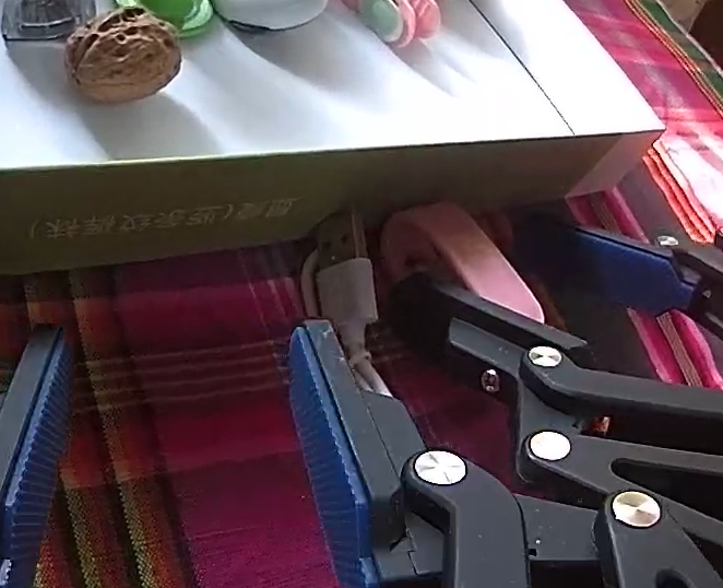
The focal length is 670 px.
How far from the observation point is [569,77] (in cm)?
25.7

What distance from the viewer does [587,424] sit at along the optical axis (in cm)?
12.5

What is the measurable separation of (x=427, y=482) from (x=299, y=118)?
0.14 metres

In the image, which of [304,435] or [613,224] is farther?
[613,224]

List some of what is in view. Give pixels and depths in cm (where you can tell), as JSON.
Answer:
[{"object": "white USB cable", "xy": [345, 287]}, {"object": "pink oblong case", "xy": [454, 261], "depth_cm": 16.4}]

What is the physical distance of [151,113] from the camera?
168 mm

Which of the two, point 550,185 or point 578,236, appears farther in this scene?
point 550,185

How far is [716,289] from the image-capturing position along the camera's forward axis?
0.17 metres

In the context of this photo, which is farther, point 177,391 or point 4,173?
point 177,391

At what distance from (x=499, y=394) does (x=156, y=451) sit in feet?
0.24

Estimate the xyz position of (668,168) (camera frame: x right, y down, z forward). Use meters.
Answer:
(0.150, -0.051, 0.296)

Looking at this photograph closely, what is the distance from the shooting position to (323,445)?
99mm

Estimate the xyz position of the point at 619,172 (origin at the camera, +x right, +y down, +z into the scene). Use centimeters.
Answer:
(10.0, -4.1, 24.1)

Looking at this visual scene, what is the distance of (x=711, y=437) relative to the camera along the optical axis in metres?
0.12

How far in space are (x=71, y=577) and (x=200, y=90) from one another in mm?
134

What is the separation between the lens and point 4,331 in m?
0.12

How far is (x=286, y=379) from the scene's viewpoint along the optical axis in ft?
0.49

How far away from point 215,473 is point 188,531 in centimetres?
1.4
